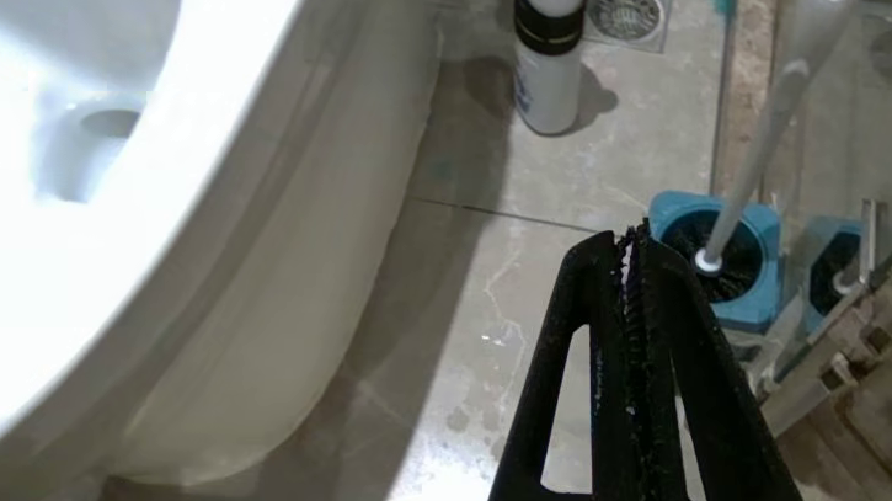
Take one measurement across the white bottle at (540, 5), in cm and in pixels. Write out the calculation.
Real size ≈ 6.0 cm
Opposite edges: (514, 3), (582, 10)
Size in the image = √((582 − 514)² + (10 − 3)²) = 68 px
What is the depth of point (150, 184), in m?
0.34
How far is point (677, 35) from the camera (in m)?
0.90
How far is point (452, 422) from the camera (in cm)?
72.2
